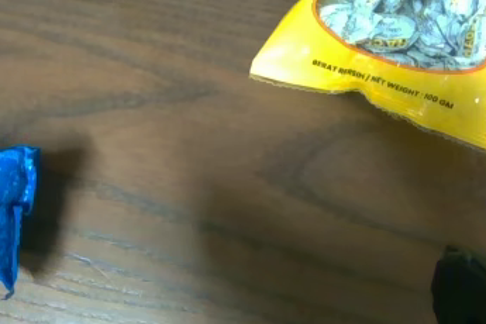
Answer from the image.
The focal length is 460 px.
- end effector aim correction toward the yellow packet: Right 3.0 inches, then up 0.8 inches
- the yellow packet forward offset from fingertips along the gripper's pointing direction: 4.9 inches
